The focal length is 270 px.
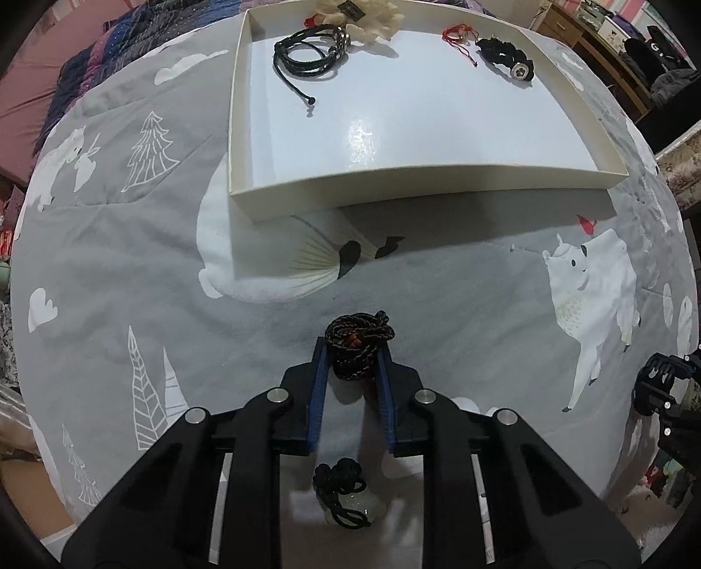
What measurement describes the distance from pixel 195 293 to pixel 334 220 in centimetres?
8.4

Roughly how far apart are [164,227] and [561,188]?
0.285 m

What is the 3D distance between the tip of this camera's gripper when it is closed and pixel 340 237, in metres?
0.057

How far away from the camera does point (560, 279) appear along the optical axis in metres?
0.142

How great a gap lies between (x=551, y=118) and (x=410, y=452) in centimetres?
30.4

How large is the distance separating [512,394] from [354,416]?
0.303 ft

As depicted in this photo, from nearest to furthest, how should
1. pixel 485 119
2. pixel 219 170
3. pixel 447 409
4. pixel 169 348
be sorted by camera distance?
1. pixel 447 409
2. pixel 169 348
3. pixel 219 170
4. pixel 485 119

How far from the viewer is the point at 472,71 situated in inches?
7.09

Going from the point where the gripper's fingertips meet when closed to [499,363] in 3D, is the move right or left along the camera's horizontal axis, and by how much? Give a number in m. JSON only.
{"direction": "right", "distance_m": 0.083}

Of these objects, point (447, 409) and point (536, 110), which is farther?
point (536, 110)

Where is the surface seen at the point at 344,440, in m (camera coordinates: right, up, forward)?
(-0.003, -0.080, 0.118)

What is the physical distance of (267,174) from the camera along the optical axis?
143mm

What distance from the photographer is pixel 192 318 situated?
4.90 inches

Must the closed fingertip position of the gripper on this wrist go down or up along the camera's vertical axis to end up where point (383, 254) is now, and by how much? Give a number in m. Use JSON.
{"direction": "up", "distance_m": 0.047}

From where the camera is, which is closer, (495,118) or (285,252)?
(285,252)

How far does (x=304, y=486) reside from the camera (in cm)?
11.0

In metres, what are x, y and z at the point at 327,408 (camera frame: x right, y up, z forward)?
(-0.011, -0.063, 0.121)

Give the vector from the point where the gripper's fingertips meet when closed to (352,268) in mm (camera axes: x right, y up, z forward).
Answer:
(1, 40, 5)

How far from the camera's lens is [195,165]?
143mm

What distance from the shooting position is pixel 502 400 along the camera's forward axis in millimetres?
125

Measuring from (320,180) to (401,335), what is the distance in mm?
82

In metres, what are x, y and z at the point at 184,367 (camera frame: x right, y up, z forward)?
(-0.088, -0.047, 0.119)

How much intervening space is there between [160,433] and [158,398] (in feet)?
0.077

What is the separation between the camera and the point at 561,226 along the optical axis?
15.1 cm

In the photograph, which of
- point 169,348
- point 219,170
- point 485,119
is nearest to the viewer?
point 169,348

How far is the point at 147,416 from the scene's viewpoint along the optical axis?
11.0 cm

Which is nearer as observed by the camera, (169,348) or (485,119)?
(169,348)
